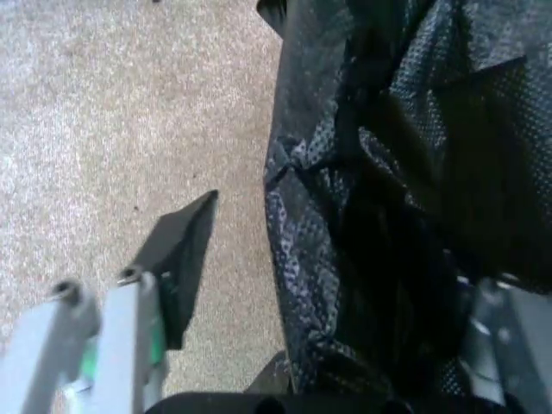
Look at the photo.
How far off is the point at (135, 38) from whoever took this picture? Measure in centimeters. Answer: roughly 37.3 cm
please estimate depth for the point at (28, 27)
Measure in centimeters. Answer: roughly 37.4 cm
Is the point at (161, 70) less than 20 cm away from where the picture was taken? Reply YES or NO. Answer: NO
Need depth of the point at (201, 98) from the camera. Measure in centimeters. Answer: roughly 36.2 cm
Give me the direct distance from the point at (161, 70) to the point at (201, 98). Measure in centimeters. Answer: roughly 6.3 cm
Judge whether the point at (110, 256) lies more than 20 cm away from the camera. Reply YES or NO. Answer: YES
